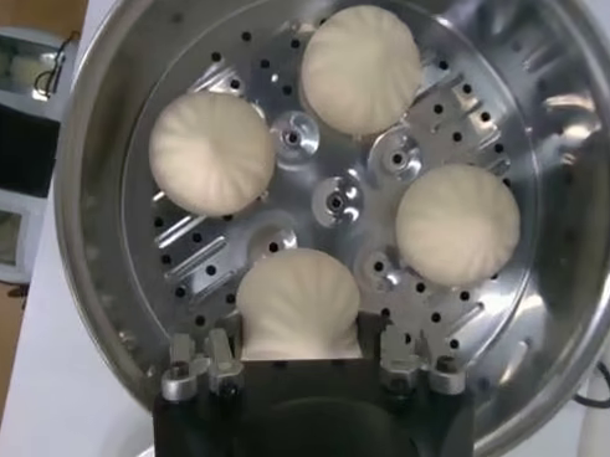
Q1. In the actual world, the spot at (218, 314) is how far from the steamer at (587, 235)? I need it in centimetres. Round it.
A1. ~22 cm

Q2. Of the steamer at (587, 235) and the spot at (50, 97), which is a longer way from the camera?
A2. The spot at (50, 97)

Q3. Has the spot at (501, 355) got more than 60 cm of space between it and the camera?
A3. Nope

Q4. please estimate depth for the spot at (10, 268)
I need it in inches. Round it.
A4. ~35 in

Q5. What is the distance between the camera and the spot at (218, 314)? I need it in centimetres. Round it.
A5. ~27 cm

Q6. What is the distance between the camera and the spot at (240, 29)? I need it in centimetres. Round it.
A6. ~27 cm

